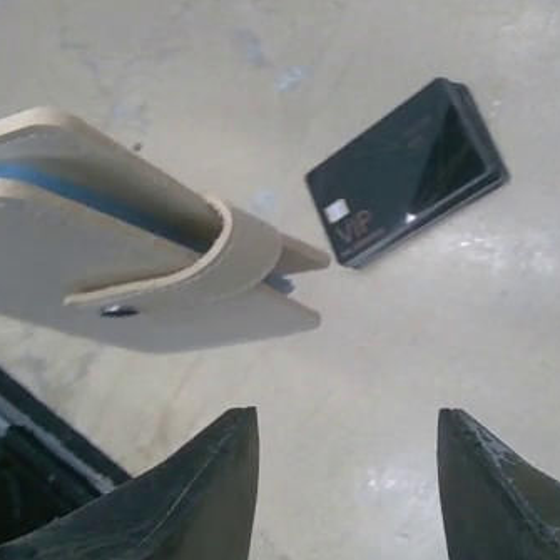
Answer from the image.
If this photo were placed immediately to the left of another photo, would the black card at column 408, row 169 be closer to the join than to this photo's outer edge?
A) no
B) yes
B) yes
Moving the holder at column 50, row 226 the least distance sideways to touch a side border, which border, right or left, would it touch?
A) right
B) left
B) left
